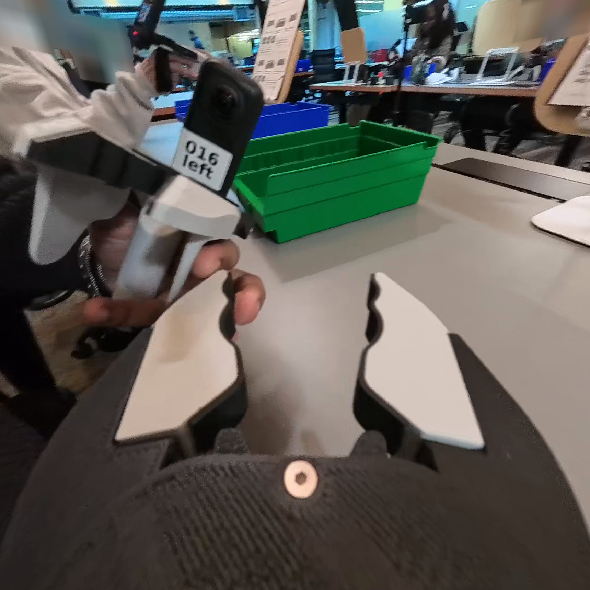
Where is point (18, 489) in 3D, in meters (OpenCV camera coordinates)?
(-0.156, 0.110, 0.165)

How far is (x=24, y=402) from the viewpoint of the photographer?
30.2cm

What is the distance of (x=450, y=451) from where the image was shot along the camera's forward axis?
59 millimetres

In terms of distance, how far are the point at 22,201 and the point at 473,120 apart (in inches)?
85.44

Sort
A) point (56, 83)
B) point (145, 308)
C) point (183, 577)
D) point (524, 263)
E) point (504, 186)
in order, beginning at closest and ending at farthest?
point (183, 577)
point (145, 308)
point (524, 263)
point (504, 186)
point (56, 83)

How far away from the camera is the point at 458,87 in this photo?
1.588 metres

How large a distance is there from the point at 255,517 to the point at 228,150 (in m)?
0.216

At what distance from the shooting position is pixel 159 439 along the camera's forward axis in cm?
6.2

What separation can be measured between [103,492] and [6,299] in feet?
1.241

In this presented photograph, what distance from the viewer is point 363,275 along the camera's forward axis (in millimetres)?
336

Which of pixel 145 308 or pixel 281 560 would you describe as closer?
pixel 281 560

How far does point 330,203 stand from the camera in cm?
39.4

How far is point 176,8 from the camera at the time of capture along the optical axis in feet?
15.978

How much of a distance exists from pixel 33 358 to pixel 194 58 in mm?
709

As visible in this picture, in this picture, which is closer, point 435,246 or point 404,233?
point 435,246

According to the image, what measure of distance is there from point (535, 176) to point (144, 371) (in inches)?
28.35

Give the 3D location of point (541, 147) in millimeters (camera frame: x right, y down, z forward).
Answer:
(2601, -1550, 2784)

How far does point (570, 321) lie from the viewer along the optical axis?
255mm

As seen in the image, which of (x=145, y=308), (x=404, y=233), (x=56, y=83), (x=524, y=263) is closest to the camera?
(x=145, y=308)

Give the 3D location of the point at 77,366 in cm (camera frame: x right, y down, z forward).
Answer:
(-89.1, 29.0, 117.7)

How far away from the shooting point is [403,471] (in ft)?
0.171

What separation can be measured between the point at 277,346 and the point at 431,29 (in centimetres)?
323.3

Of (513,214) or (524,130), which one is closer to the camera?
(513,214)
